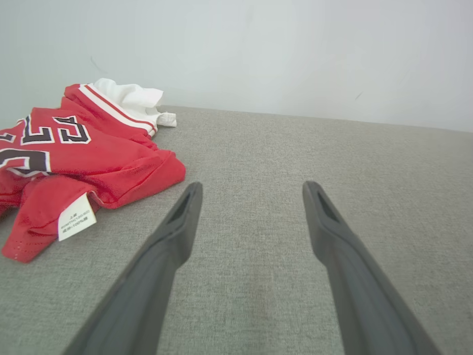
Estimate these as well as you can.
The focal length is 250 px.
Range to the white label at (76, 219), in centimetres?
17.3 centimetres

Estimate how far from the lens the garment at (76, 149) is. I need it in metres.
0.208 metres

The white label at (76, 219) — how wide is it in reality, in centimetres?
2.7 centimetres

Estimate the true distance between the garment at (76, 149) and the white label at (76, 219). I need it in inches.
2.8 inches

